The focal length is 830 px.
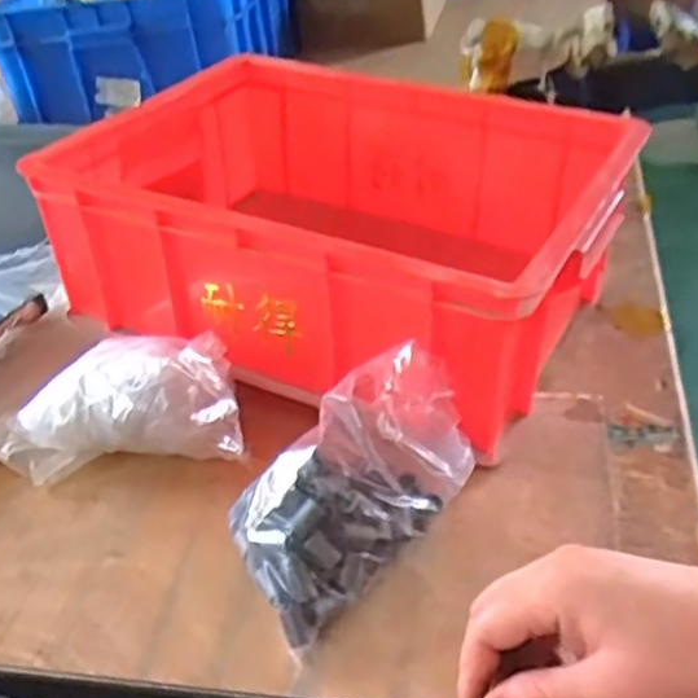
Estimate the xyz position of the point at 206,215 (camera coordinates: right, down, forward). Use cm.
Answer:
(-9.2, -8.7, 53.6)

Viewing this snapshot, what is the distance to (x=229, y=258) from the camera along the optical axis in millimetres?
557

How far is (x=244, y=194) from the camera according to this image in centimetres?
84.9

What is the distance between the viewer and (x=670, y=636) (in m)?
0.322

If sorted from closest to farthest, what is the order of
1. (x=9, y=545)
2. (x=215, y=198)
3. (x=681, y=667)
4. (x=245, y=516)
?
(x=681, y=667) → (x=245, y=516) → (x=9, y=545) → (x=215, y=198)

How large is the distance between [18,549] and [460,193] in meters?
0.470

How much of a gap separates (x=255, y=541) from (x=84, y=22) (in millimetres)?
980

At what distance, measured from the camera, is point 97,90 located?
4.106 ft

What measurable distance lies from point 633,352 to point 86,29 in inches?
36.43

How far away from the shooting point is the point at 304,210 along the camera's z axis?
0.831 m

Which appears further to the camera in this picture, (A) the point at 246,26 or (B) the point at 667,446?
(A) the point at 246,26

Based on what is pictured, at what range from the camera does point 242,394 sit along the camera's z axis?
24.23 inches

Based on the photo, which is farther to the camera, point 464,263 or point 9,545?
point 464,263

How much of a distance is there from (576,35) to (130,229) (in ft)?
1.885

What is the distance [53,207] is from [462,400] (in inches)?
13.17

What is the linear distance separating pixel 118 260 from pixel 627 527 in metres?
0.407

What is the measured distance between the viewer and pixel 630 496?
0.545 m

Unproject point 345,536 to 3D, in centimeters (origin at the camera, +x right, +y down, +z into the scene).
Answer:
(-0.2, 10.2, 45.5)

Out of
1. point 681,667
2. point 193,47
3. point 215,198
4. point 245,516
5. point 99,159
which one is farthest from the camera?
point 193,47

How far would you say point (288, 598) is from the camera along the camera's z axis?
1.455ft

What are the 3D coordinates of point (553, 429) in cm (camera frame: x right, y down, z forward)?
(14.1, 5.5, 57.7)

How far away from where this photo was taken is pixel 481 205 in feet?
2.476

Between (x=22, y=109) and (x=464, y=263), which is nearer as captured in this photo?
(x=464, y=263)
